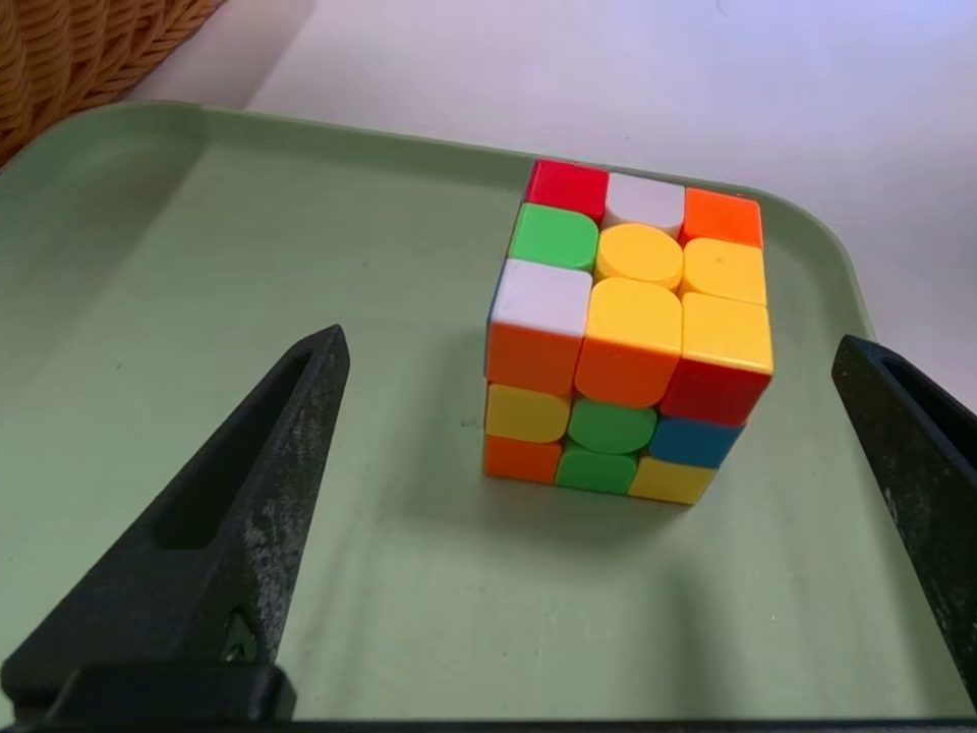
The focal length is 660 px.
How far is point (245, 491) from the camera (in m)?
0.081
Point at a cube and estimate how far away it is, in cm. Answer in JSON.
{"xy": [625, 332], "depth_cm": 12.6}
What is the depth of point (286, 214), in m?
0.219
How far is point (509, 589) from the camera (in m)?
0.148
